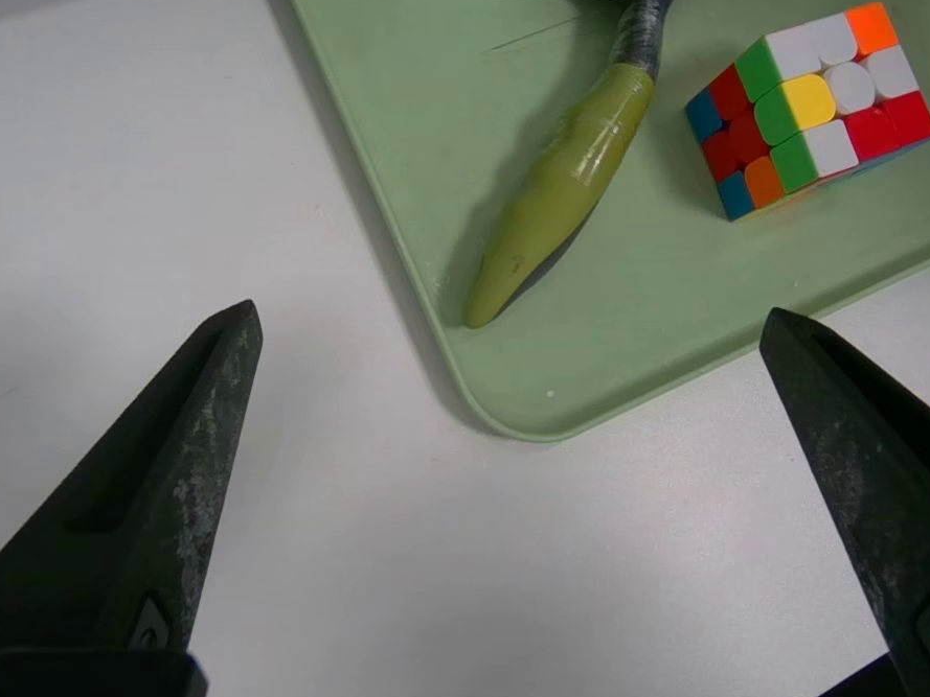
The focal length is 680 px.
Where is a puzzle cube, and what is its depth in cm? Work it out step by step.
Position in the image: (809, 111)
Endpoints: (775, 32), (834, 178)
Apparent size = √((834 - 775)² + (178 - 32)²) = 157 px
Actual size ≈ 5.6 cm
Distance = focal length · actual size / apparent size = 680 · 5.6 / 157 = 24.3 cm
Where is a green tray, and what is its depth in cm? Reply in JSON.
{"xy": [647, 309], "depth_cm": 27.5}
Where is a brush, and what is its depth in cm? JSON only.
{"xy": [544, 217], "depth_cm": 24.2}
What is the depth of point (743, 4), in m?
0.30
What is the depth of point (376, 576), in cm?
24.7
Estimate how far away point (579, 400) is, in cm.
26.6
